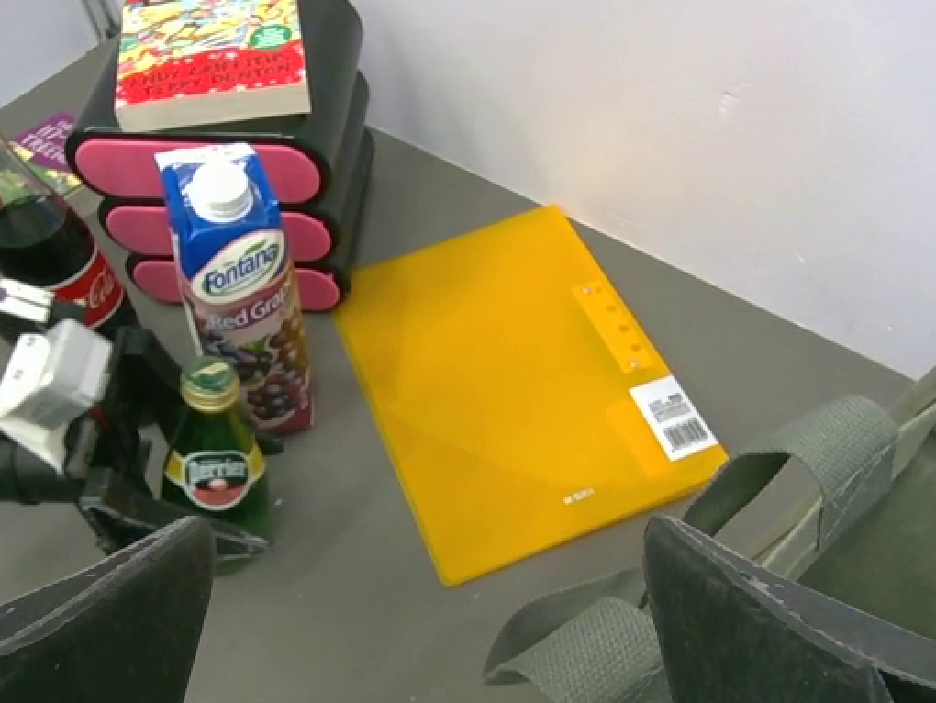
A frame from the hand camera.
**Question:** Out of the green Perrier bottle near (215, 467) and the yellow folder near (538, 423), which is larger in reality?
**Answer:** the yellow folder

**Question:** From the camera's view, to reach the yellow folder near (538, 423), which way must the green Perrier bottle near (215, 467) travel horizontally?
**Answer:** right

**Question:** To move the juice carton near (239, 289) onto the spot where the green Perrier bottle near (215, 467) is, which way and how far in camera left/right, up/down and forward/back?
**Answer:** left by 0.5 cm, down by 10.6 cm and back by 3.0 cm

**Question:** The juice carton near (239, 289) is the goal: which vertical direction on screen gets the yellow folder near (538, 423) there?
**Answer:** up

